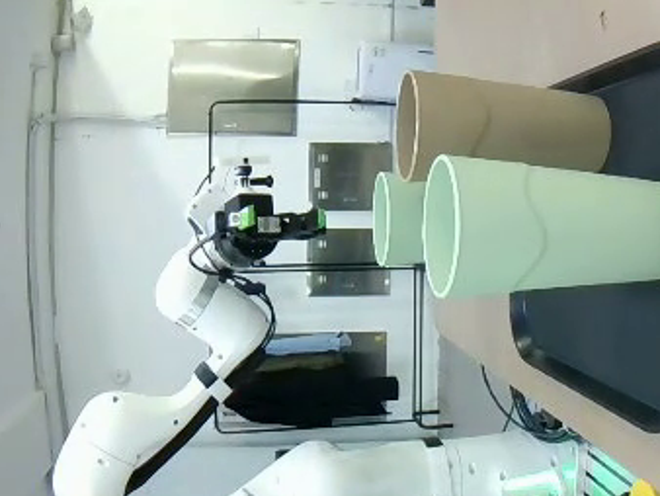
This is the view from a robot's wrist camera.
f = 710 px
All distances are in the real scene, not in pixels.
The straight-line distance between pixel <639, 34> and pixel <289, 487> is 2.2 feet.
The z-distance from the camera to pixel <198, 14> is 14.0 feet.
Pixel <75, 247> and pixel <297, 372> sit about 5.2 feet from each other.
